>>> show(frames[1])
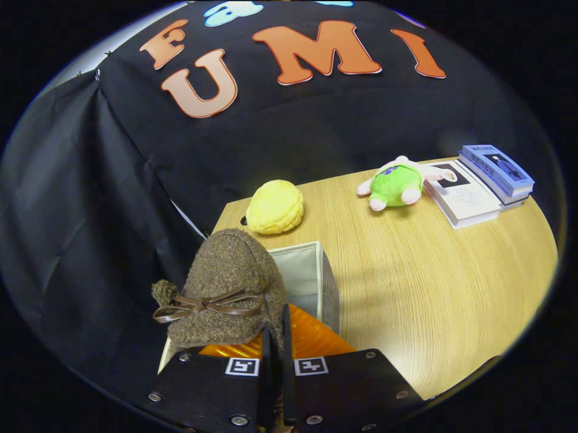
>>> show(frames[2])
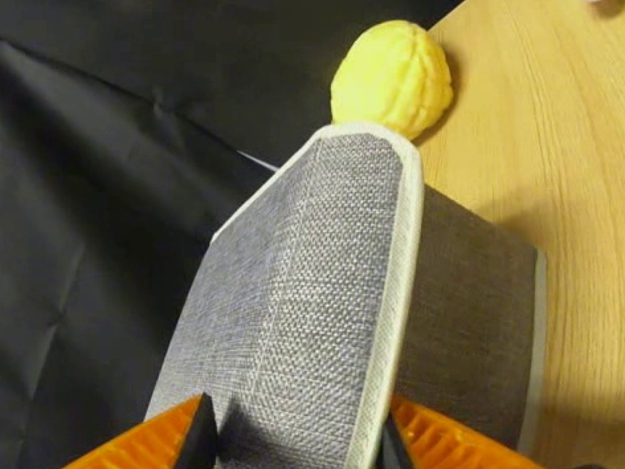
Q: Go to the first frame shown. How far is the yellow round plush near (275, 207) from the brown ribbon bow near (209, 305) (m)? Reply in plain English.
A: Roughly 0.378 metres in a straight line.
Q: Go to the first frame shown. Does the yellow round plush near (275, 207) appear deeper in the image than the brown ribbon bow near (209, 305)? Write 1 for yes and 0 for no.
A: 1
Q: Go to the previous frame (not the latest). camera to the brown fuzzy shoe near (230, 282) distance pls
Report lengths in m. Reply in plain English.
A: Around 0.126 metres.
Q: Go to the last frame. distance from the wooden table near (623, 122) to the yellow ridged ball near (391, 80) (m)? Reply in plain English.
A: About 0.234 metres apart.
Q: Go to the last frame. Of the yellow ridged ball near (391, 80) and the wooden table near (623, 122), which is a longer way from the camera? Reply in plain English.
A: The yellow ridged ball sits farther back.
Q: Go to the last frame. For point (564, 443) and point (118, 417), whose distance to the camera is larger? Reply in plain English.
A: I think point (118, 417).
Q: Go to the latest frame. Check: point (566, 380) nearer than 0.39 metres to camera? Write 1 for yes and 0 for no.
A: 1
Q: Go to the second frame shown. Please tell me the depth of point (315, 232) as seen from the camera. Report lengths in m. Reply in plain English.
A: 0.159 metres.
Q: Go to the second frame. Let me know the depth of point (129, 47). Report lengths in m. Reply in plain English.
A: Approximately 0.874 metres.
